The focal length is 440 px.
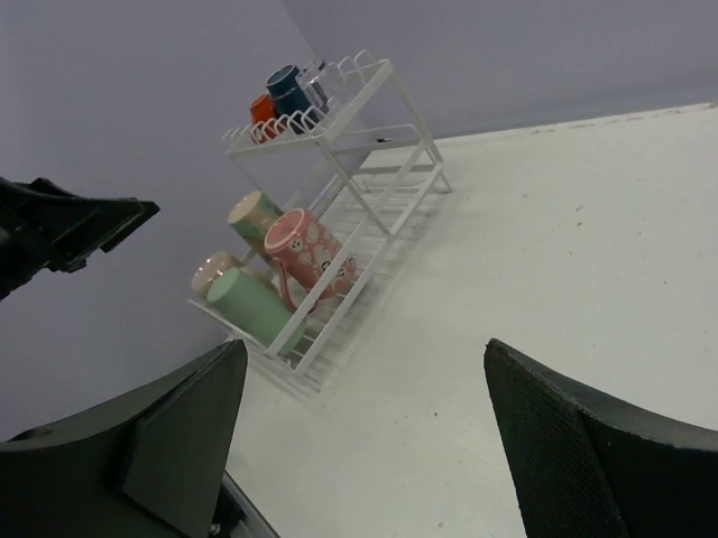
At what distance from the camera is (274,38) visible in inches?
34.18

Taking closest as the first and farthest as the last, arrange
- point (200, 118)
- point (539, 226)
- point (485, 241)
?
point (539, 226), point (485, 241), point (200, 118)

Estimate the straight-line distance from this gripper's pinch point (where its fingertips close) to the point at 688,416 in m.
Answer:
0.340

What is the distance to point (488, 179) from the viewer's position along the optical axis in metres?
0.694

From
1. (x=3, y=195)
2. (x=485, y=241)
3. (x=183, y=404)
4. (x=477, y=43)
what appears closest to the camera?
(x=183, y=404)

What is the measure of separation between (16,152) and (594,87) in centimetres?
87.2

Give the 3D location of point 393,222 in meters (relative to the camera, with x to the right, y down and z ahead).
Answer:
(0.044, -0.093, 0.771)

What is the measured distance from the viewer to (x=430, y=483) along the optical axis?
1.441 feet

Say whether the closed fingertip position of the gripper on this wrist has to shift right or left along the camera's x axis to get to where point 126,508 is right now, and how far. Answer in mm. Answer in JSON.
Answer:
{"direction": "left", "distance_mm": 39}

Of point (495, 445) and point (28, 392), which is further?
point (28, 392)

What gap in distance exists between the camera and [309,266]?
62.2cm

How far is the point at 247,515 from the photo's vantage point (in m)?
0.545

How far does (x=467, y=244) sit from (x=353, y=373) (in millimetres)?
240

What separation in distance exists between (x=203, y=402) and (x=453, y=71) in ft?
2.626

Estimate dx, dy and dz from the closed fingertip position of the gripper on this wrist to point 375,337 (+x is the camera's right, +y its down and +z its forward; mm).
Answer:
(12, 69, 470)

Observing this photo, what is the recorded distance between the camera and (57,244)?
0.387 meters

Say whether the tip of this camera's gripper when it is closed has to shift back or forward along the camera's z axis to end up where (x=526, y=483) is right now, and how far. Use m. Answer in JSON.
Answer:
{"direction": "back", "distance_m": 0.045}

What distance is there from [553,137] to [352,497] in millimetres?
573

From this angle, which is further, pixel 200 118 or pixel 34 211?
pixel 200 118

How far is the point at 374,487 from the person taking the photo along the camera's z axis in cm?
47.4

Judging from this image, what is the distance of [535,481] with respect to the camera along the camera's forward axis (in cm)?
9.9

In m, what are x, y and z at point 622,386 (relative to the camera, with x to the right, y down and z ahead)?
(0.228, 0.099, 0.392)

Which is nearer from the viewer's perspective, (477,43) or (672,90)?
(672,90)

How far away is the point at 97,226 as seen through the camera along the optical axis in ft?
1.303

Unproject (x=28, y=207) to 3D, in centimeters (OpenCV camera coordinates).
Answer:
(-29.3, -5.9, 37.6)

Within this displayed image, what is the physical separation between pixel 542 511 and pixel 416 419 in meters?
0.416

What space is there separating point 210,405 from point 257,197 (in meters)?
0.632
